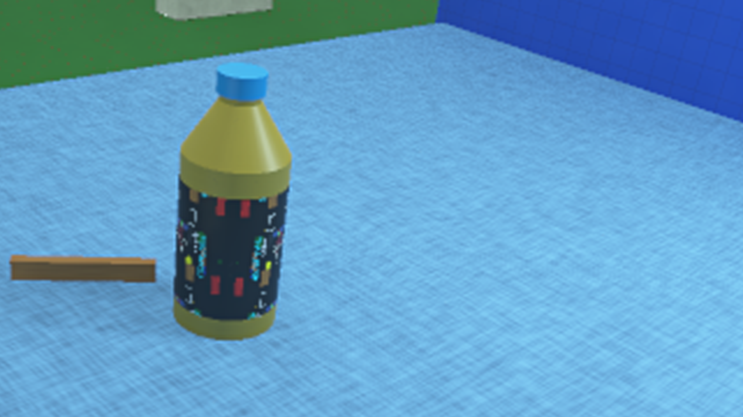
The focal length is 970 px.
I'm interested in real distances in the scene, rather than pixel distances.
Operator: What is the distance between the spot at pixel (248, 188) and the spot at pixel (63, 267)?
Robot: Approx. 6.4 inches
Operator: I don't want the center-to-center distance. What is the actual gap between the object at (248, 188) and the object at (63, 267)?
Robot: Approx. 1.0 inches
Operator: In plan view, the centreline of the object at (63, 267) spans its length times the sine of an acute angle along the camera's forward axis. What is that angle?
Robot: Approx. 13°
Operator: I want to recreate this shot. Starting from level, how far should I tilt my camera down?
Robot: Approx. 24°
